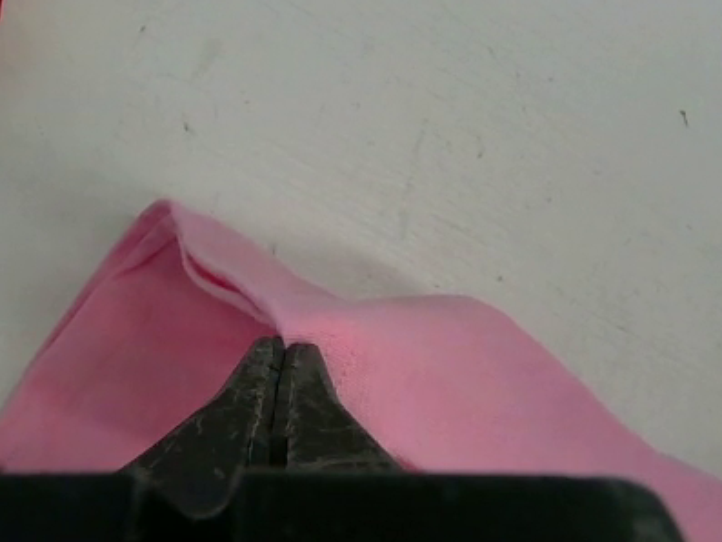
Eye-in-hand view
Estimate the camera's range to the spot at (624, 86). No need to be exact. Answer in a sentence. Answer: From the lens, the spot at (624, 86) is about 41 centimeters away.
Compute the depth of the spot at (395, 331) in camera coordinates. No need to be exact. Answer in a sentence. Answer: From the lens, the spot at (395, 331) is about 29 centimeters away.
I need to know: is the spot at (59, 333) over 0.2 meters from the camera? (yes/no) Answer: yes
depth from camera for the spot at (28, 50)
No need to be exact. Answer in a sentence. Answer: Seen from the camera, the spot at (28, 50) lies at a depth of 29 centimeters.
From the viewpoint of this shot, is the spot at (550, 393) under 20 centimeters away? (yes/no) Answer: no
